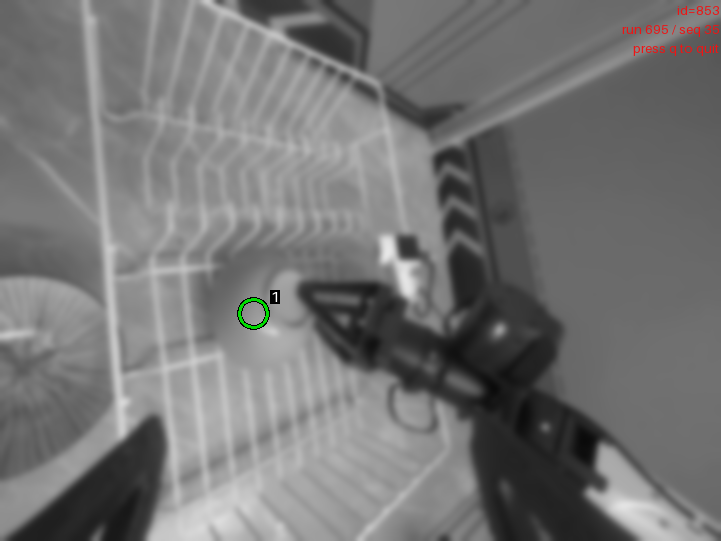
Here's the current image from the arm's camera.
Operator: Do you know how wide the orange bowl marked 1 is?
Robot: 8.8 cm
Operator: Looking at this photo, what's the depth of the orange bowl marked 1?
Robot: 28.5 cm
